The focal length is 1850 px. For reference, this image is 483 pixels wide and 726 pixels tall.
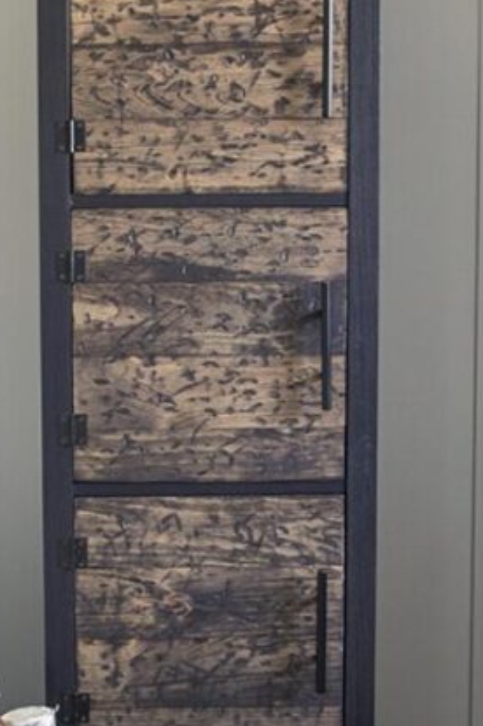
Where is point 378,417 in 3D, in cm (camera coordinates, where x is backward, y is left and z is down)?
(-298, -22, 9)

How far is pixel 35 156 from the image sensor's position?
2.94 meters

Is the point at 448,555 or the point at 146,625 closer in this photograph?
the point at 146,625

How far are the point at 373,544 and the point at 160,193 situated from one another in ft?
1.87

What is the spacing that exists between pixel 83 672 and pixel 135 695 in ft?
0.26

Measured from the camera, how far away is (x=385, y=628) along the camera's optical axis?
3.04 m

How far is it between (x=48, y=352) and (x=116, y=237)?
18 centimetres

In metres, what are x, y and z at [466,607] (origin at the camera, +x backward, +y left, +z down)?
(-3.04, -0.37, 0.40)

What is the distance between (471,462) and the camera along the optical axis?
3.02m

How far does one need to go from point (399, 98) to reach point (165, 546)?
2.79ft

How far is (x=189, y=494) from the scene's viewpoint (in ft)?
8.39

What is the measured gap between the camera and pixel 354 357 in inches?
99.9

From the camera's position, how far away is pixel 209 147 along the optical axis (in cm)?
250

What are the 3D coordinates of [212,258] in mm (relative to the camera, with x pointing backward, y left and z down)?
(-2513, 39, -143)

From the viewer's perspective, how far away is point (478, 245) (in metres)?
2.97

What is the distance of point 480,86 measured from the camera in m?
2.93

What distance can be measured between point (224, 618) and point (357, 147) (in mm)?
677

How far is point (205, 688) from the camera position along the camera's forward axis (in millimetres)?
2597

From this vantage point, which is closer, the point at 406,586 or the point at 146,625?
the point at 146,625

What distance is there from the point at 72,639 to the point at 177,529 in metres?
0.21

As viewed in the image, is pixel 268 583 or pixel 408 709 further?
pixel 408 709
